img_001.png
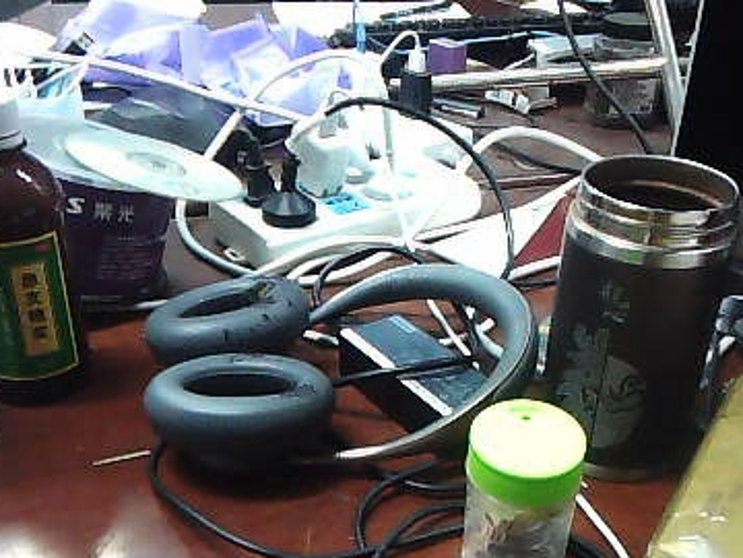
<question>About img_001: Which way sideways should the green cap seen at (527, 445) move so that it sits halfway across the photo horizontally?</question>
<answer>Left.</answer>
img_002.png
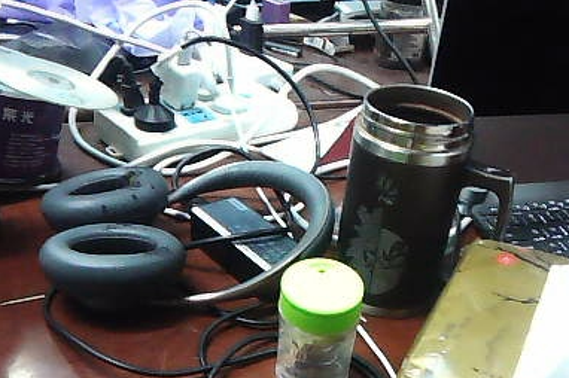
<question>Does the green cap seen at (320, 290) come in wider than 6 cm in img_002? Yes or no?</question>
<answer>No.</answer>
